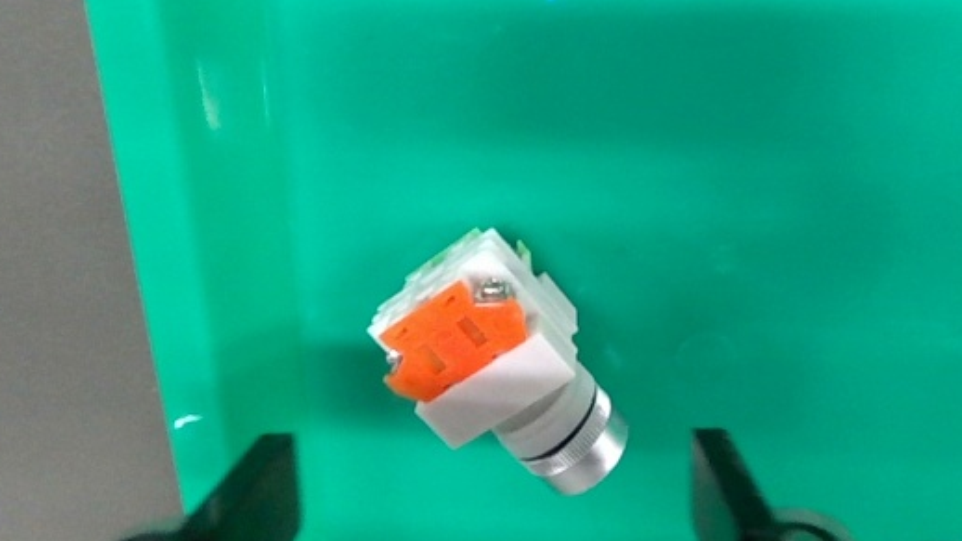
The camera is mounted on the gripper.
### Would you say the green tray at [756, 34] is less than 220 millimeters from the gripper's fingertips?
Yes

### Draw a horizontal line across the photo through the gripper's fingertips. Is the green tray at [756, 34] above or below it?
Above

